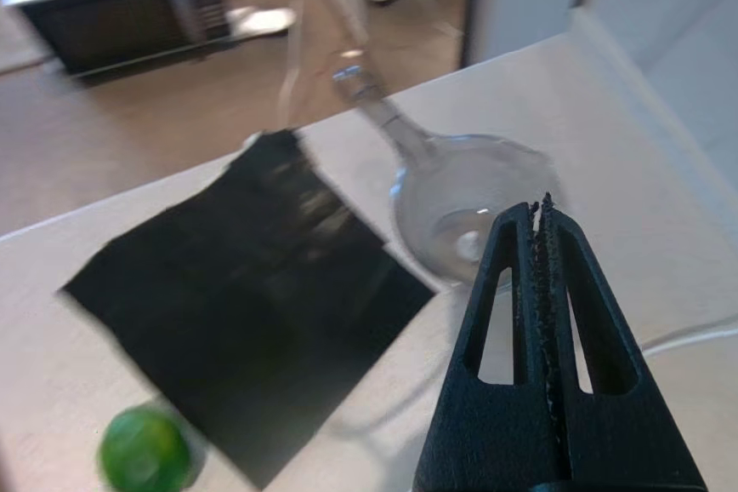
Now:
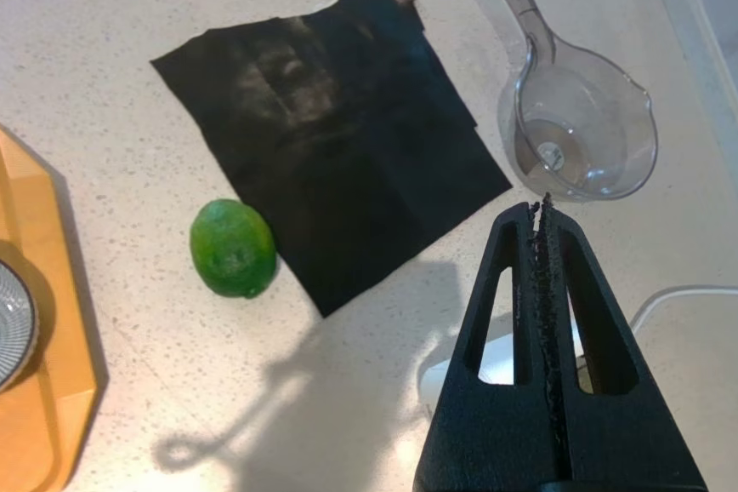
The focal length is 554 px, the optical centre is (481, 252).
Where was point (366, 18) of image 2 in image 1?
[255, 175]
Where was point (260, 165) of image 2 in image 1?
[175, 355]
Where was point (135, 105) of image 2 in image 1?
[50, 337]
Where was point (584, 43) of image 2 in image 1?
[490, 115]
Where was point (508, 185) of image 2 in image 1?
[431, 292]
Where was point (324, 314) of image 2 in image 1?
[261, 487]
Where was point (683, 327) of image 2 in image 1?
[673, 377]
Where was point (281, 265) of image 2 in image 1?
[208, 452]
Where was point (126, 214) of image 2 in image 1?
[56, 445]
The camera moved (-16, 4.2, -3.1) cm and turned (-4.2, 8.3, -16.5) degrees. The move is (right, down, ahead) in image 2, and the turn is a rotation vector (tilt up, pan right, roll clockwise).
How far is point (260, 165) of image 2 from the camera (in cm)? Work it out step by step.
In image 1: (175, 355)
Lens distortion: small
Without the rotation = (175, 355) rotated by (4.2, -8.3, 16.5) degrees = (50, 211)
Shift in x = 50 − 260 = -210 px
Pixels from centre = 50 − 481 = -431 px
Depth = (focal length × move right − pixels from centre × move ahead) / shift = (554 × (-16) − (-431) × (-3.1)) / (-210) = (-8864 − 1336.1) / (-210) = -10200.1 / (-210) = 48.6 cm
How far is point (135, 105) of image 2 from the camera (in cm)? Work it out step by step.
In image 1: (50, 337)
Lens distortion: small
Without the rotation = (50, 337) rotated by (4.2, -8.3, 16.5) degrees = (-97, 150)
Shift in x = -97 − 135 = -232 px
Pixels from centre = -97 − 481 = -578 px
Depth = (focal length × move right − pixels from centre × move ahead) / shift = (554 × (-16) − (-578) × (-3.1)) / (-232) = (-8864 − 1791.8) / (-232) = -10655.8 / (-232) = 45.9 cm
